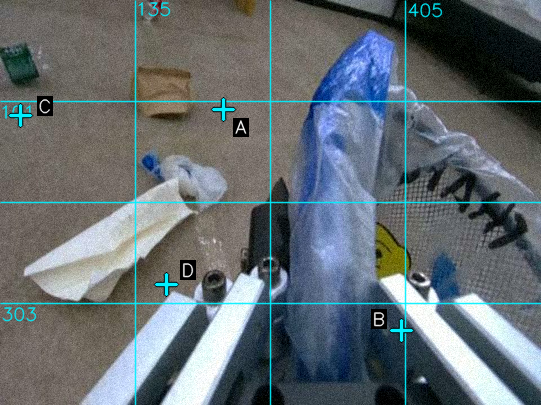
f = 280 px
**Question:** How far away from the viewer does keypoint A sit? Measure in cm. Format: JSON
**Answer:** {"answer_cm": 84.6}

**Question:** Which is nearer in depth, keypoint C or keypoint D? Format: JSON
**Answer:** {"answer": "keypoint D"}

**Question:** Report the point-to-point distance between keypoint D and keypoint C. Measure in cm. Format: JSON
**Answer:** {"answer_cm": 46.8}

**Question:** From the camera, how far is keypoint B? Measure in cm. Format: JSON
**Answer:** {"answer_cm": 7.7}

